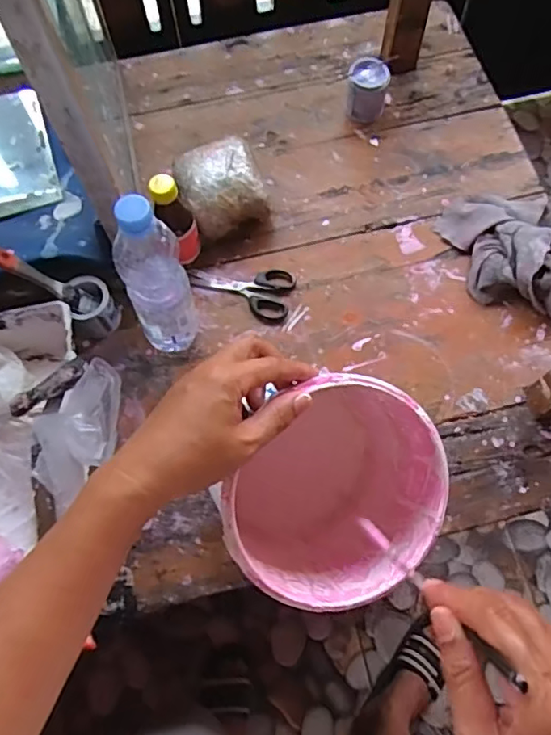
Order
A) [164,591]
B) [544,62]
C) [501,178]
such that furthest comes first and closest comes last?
1. [544,62]
2. [501,178]
3. [164,591]

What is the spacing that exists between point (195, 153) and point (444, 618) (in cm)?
61.4

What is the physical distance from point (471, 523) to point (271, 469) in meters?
0.232

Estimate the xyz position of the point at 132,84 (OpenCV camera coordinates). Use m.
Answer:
(-0.214, -0.425, 0.848)

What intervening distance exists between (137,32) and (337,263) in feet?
2.912

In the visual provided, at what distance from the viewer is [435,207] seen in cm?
76.7

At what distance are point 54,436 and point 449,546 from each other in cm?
100.4

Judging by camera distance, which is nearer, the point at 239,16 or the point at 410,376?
the point at 410,376

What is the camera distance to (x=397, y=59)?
0.816 m

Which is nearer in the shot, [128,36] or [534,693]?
[534,693]

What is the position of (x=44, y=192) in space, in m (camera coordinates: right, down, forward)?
(-0.297, -0.225, 0.727)

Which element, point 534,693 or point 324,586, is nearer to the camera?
point 534,693

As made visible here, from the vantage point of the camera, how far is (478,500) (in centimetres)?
63.2

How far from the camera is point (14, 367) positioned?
649mm

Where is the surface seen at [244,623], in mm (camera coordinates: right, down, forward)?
(-68, 562, 1238)

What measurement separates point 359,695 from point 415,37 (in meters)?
1.221

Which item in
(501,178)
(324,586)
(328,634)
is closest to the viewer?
(324,586)

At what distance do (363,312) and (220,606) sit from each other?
0.820 m

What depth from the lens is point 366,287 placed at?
0.728m

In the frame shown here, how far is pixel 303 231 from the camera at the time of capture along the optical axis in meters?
0.765

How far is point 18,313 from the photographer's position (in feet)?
2.163

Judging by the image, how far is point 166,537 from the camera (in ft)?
2.054

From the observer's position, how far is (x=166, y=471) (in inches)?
13.45
